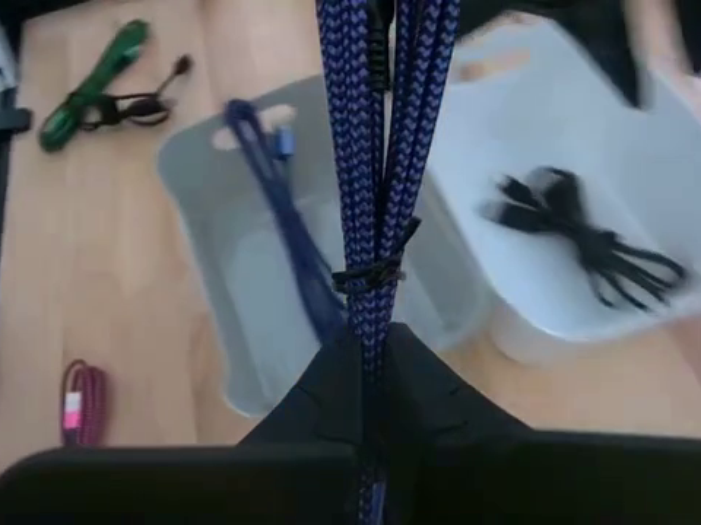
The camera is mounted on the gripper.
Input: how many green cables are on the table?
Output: just one
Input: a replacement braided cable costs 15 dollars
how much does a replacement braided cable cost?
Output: a replacement braided cable costs 15 dollars.
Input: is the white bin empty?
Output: no, it isn't
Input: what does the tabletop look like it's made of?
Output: wood
Input: Could you check which is nearer to the camera, point (247, 70) or the grey bin at (196, 190)?
Output: The grey bin at (196, 190).
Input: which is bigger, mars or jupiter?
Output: jupiter is bigger
